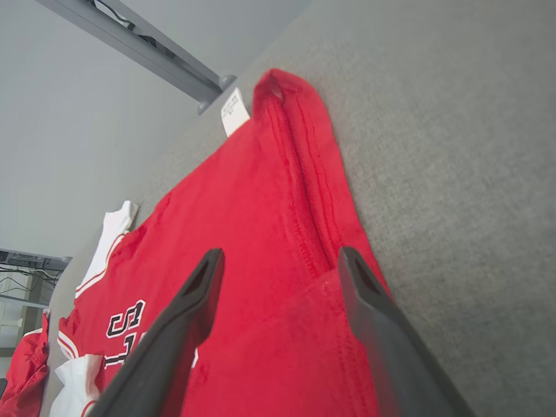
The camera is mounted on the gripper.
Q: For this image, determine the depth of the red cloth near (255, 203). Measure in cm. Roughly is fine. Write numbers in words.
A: Nineteen centimetres.
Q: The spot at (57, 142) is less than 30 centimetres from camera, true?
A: No.
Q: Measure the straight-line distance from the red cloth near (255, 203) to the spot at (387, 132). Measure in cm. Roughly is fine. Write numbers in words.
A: Nine centimetres.
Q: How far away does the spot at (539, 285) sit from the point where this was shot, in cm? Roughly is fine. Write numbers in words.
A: Nine centimetres.
